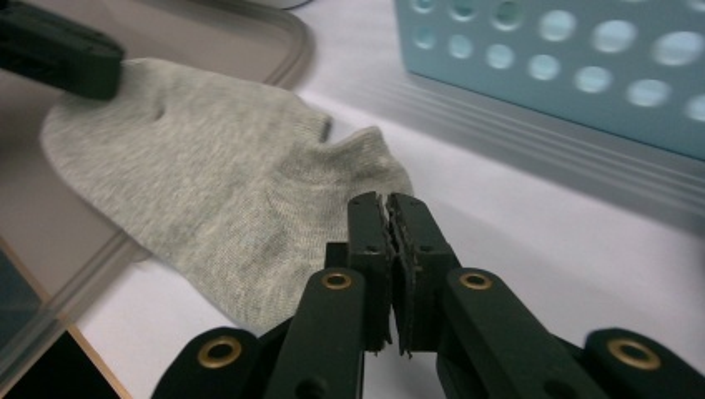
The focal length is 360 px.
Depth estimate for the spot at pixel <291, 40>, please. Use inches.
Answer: That's 7.4 inches.
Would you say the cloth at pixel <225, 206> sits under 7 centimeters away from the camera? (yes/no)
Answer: no
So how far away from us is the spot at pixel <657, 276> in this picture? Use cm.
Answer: About 10.1 centimeters.
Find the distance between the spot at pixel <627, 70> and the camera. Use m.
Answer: Roughly 0.105 meters from the viewpoint.
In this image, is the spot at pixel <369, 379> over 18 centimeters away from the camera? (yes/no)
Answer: no
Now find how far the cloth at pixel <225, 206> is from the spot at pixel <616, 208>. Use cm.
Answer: Roughly 12.9 centimeters.
